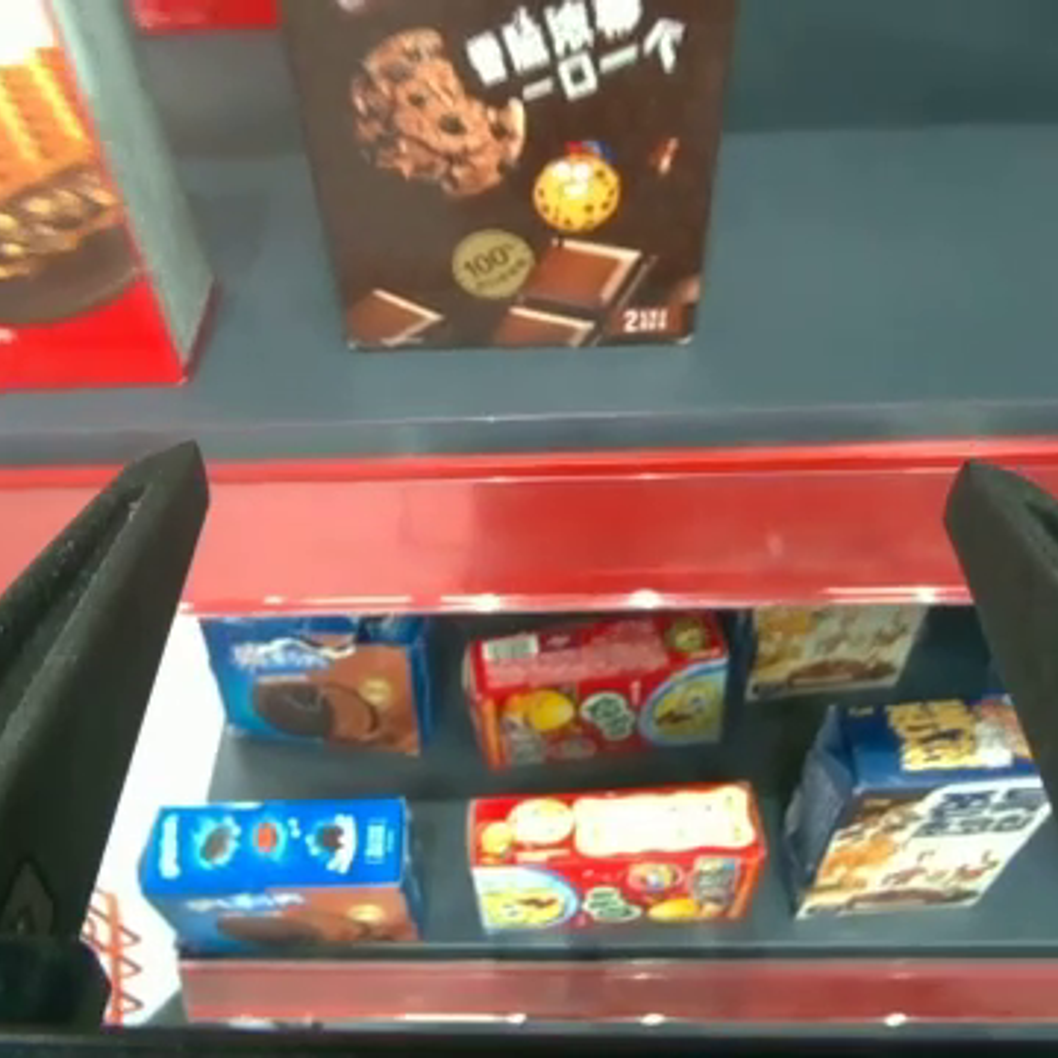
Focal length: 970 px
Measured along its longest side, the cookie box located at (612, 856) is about 14.9 cm.
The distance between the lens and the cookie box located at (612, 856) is 48.9 cm.
